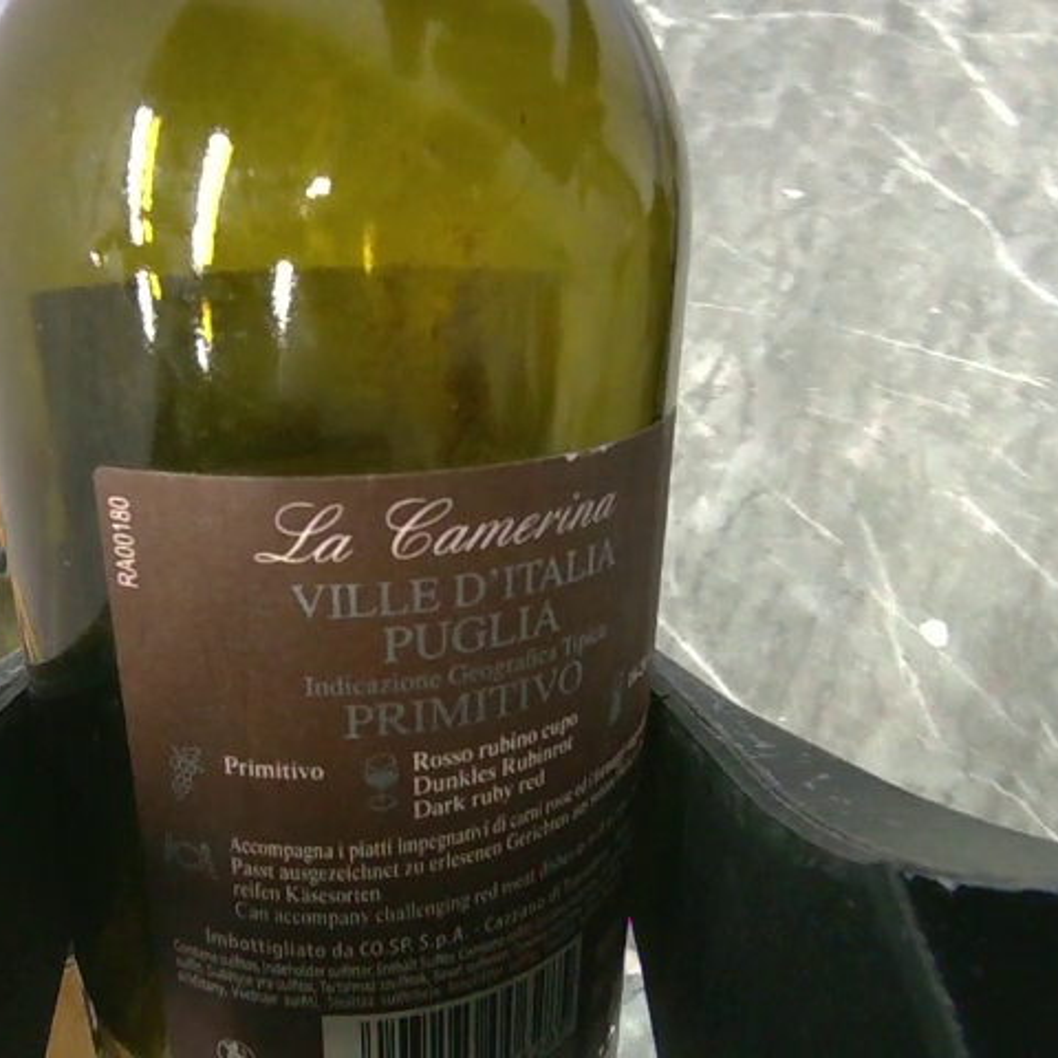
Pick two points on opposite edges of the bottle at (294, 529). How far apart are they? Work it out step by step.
Real span: about 6.5 cm
Edges: (9, 529), (662, 529)
Apparent span = 662 - 9 = 653 px
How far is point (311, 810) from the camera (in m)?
0.083
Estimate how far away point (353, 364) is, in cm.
7.6
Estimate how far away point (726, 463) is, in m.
0.423
